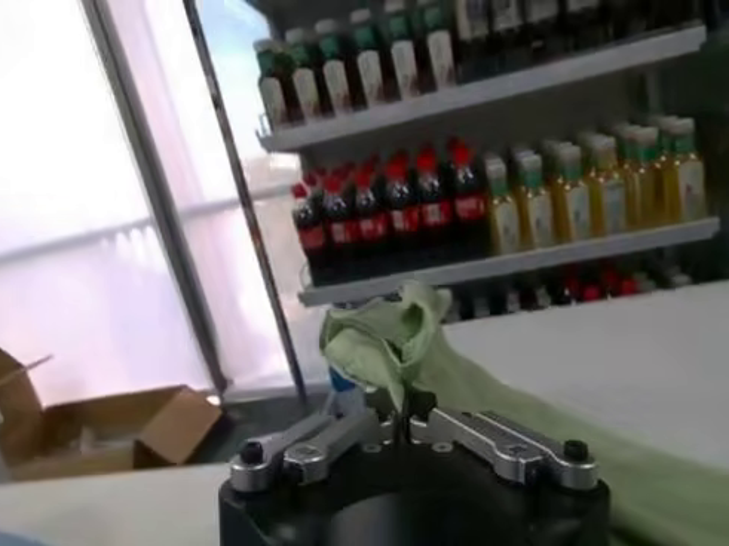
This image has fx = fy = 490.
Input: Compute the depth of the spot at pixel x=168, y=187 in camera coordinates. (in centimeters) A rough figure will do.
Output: 183
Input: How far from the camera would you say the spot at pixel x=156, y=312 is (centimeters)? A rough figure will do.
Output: 201
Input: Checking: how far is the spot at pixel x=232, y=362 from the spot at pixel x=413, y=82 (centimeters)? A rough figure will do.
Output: 143
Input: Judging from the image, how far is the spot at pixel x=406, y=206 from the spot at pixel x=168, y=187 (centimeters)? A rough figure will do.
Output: 114
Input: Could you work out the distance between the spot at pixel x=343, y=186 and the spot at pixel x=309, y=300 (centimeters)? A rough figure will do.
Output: 28
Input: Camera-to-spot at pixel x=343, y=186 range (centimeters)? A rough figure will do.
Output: 113
